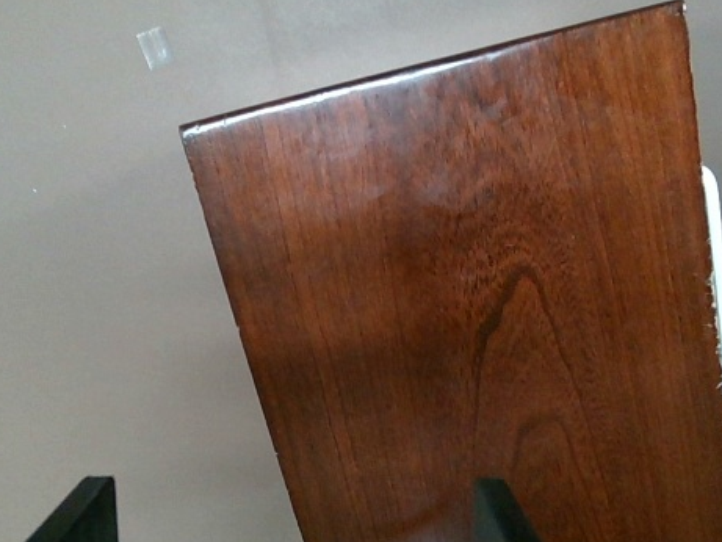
Prompt: What's the distance from my viewpoint to the point at (473, 122)?
Response: Around 307 millimeters.

Prompt: Estimate the real-world distance between the point at (124, 216) and the point at (5, 140).
Response: Around 119 millimeters.

Prompt: Which object has the greater depth, the point at (124, 216) or the point at (652, 66)?
Response: The point at (124, 216).

Prompt: For this image, determine the depth of the point at (584, 104).
Response: Around 305 millimeters.

Prompt: am i right that the point at (5, 140) is further from camera than the point at (667, 310)
True or false?
Response: True.

Prompt: Looking at this photo, what's the depth of the point at (27, 91)?
Response: Around 495 millimeters.

Prompt: I'd like to know the distance between the point at (652, 66) and the point at (667, 310).
Response: Around 128 millimeters.

